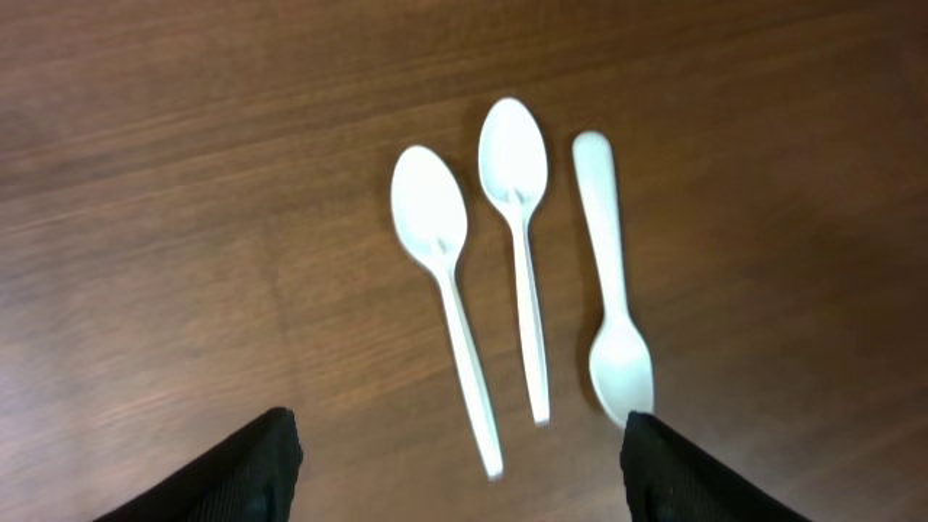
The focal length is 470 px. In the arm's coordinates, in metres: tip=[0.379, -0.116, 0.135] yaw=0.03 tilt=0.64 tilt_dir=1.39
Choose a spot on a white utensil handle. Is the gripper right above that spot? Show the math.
White utensil handle: at (461, 341)
Going straight down, the gripper lands at: (415, 384)
Gap right in the image ≈ 0.023 m
Gap up in the image ≈ 0.022 m
Image right, in the arm's axes = (cos(yaw), sin(yaw)) = (cos(0.03), sin(0.03)) = (1.000, 0.030)
Image up, in the arm's axes = (-sin(yaw), cos(yaw)) = (-0.030, 1.000)
Move = gap right × image right + gap up × image up = 0.023 × (1.000, 0.030) + 0.022 × (-0.030, 1.000) = (0.022, 0.023) m
New position = tip + move = (0.379, -0.116) + (0.022, 0.023) = (0.401, -0.093) m
Distance to move = √(0.022² + 0.023²) = 0.032 m
Lined up (within 0.02 m)? 0.032 ≥ 0.02, so no
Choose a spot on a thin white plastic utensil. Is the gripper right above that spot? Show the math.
Thin white plastic utensil: at (427, 202)
Going straight down, the gripper lands at: (415, 384)
Gap right in the image ≈ 0.003 m
Gap up in the image ≈ 0.091 m
Image right, in the arm's axes = (cos(yaw), sin(yaw)) = (cos(0.03), sin(0.03)) = (1.000, 0.030)
Image up, in the arm's axes = (-sin(yaw), cos(yaw)) = (-0.030, 1.000)
Move = gap right × image right + gap up × image up = 0.003 × (1.000, 0.030) + 0.091 × (-0.030, 1.000) = (0.000, 0.091) m
New position = tip + move = (0.379, -0.116) + (0.000, 0.091) = (0.379, -0.025) m
Distance to move = √(0.000² + 0.091²) = 0.091 m
Lined up (within 0.02 m)? 0.091 ≥ 0.02, so no
